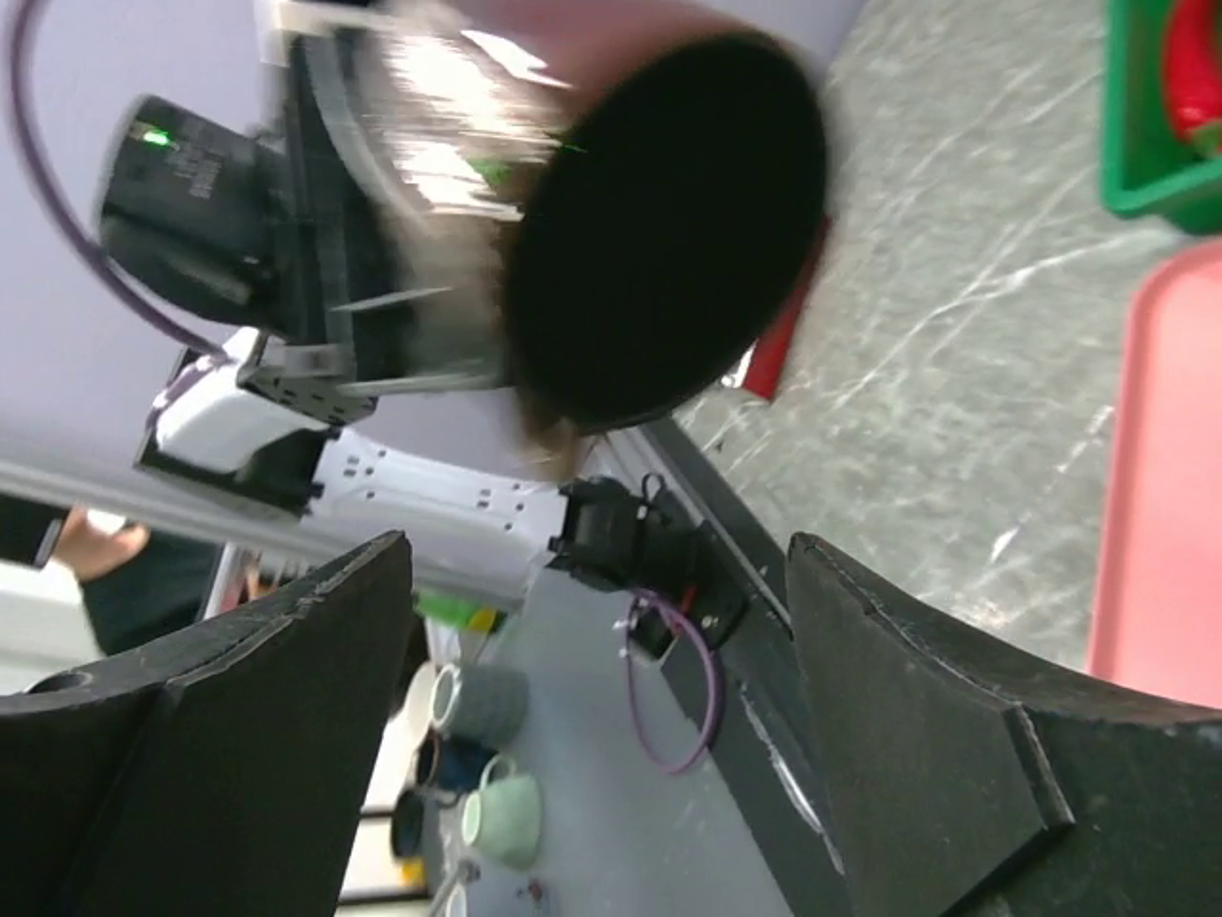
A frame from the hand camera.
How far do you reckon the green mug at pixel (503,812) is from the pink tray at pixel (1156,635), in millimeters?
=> 631 mm
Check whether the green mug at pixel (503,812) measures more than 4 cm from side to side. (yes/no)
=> Yes
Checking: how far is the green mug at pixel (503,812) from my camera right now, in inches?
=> 30 in
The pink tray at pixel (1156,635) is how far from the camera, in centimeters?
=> 36 cm
